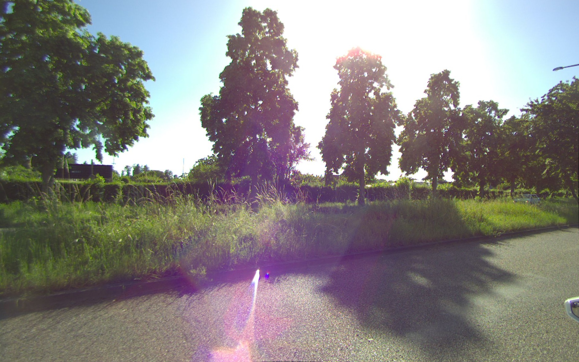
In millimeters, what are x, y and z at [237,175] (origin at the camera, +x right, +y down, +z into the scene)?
(-4348, -623, 23839)

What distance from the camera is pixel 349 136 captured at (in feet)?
95.2

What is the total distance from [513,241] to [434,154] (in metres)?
26.2

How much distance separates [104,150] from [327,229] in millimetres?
17569

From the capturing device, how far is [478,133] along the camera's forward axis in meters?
40.7

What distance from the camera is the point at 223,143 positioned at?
23885mm

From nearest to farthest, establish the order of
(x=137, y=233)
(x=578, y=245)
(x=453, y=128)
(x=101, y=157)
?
1. (x=137, y=233)
2. (x=578, y=245)
3. (x=101, y=157)
4. (x=453, y=128)

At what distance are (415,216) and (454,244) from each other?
1596mm

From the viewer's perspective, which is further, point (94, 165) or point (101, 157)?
point (94, 165)

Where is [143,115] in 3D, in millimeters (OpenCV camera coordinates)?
(-9510, -4194, 19120)

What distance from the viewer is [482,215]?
1002 cm

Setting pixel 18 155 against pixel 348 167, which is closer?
pixel 18 155

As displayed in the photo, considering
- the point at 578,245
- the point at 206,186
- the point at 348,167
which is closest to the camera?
the point at 578,245

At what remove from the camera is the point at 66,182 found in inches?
781

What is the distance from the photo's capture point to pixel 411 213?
932 centimetres

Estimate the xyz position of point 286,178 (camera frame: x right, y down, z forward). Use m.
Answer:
(-0.59, -0.47, 30.12)

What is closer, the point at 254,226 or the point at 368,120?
the point at 254,226

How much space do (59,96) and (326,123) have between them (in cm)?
2039

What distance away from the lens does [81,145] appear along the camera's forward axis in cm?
2038

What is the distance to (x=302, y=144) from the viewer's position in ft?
102

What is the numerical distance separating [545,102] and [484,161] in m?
25.7

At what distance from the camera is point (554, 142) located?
18856mm

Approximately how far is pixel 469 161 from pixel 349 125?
2248cm
